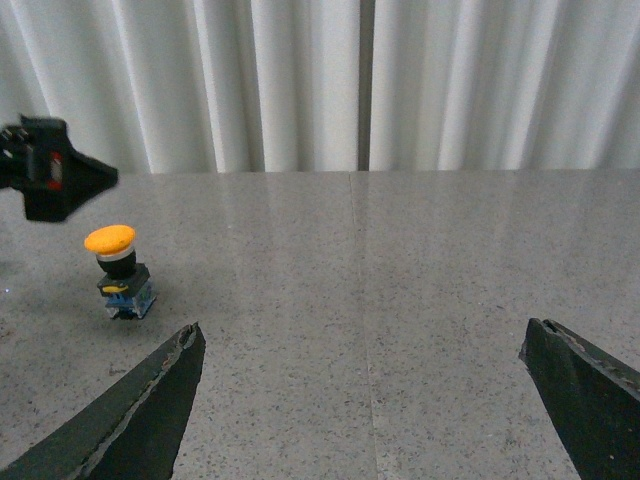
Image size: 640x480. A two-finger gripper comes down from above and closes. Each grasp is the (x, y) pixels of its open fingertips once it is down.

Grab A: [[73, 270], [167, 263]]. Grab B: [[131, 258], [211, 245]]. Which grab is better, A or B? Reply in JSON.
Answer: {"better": "A", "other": "finger_hits_object"}

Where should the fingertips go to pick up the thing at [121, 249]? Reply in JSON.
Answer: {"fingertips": [[80, 277], [155, 256]]}

